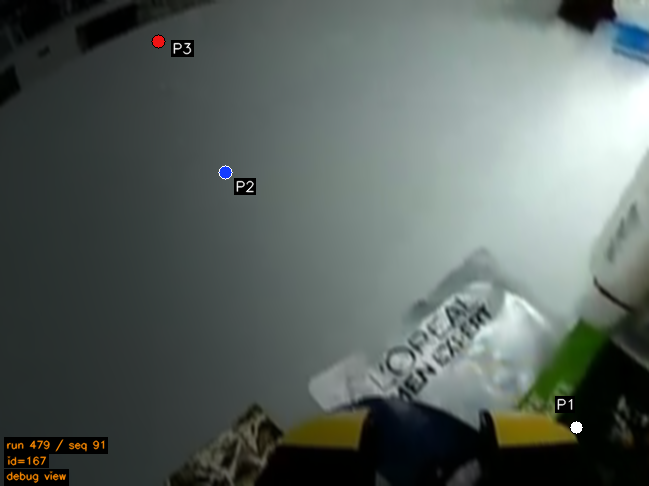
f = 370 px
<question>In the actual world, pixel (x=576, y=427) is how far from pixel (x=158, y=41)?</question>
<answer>around 76.2 centimetres</answer>
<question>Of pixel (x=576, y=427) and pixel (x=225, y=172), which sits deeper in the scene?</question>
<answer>pixel (x=225, y=172)</answer>
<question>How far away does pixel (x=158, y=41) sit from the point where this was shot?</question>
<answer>around 56.6 centimetres</answer>
